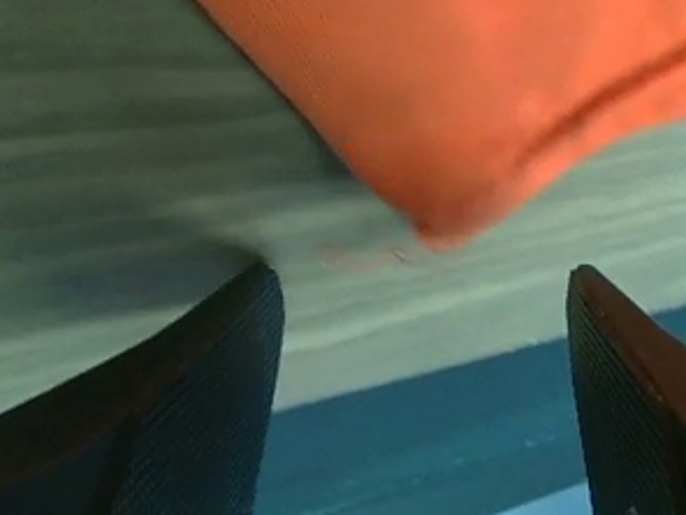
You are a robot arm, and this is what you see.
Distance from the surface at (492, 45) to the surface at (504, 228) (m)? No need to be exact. 0.05 metres
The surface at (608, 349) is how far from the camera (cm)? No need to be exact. 11 centimetres
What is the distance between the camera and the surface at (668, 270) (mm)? 217 millimetres
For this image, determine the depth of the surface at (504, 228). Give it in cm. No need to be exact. 17 centimetres
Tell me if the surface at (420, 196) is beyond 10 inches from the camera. no
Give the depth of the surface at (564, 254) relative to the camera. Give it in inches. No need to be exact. 7 inches
